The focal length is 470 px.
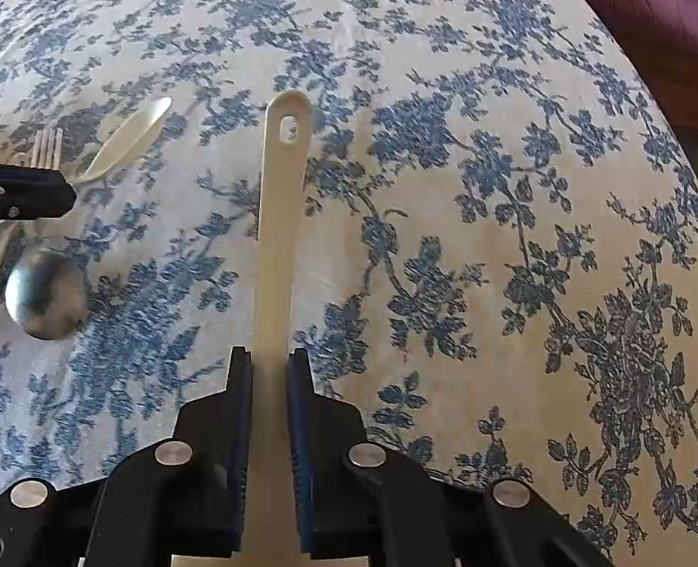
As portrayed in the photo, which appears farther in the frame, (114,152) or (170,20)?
(170,20)

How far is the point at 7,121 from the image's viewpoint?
29.0cm

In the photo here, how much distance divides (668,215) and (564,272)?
0.093 m

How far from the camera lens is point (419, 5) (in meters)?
0.346

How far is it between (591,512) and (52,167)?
35.1 cm

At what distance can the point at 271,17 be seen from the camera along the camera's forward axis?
0.341 meters

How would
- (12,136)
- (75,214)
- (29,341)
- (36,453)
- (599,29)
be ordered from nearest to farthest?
(36,453)
(29,341)
(75,214)
(12,136)
(599,29)

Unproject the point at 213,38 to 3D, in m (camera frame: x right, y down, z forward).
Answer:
(-0.103, -0.196, 0.322)

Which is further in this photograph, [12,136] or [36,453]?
[12,136]

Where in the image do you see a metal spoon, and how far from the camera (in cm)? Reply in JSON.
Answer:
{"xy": [45, 296], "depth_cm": 18.8}

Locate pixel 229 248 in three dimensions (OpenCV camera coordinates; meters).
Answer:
(-0.057, -0.017, 0.217)

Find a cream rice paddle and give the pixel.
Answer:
(279, 224)

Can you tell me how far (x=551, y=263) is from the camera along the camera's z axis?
0.688 feet

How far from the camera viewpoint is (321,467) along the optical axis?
8.1 centimetres

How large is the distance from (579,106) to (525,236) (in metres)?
0.130

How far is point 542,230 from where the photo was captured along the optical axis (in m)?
0.220

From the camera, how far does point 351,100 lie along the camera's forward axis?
275 mm

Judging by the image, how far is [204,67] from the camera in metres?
0.303

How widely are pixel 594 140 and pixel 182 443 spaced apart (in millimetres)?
284
